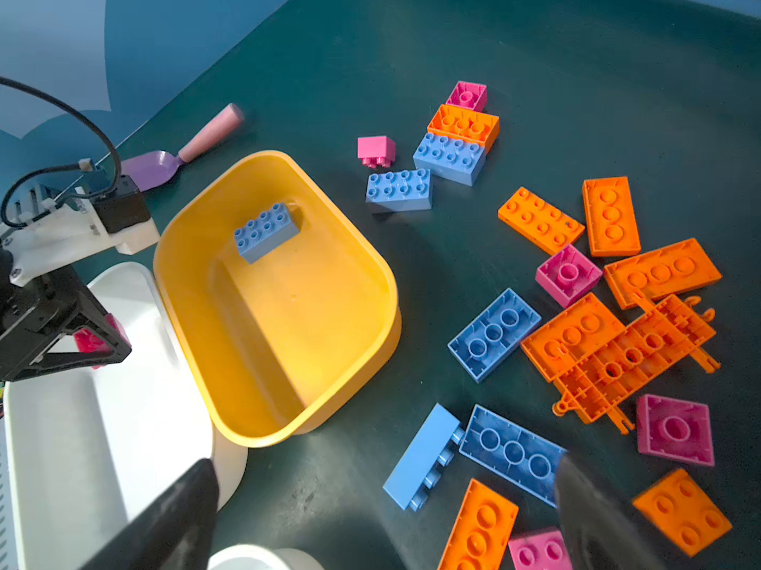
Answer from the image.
Which way should I push the loose legos to get it farther from the blue brick at (266, 231): left or right, from the camera's view?
(A) right (B) left
Answer: A
Sorting the blue brick at (266, 231) and the loose legos by pixel row counted from the top, largest first, which ends up first in the list: the blue brick at (266, 231) or the loose legos?
(A) the blue brick (B) the loose legos
Answer: B
Nudging the blue brick at (266, 231) sideways with fingers on its right side in the camera's view: away from the gripper or toward the gripper?
(A) toward the gripper (B) away from the gripper
Answer: B
If a printer prints this photo starting from its top edge, which of the blue brick at (266, 231) or the loose legos gets printed first?
(A) the loose legos (B) the blue brick
Answer: B
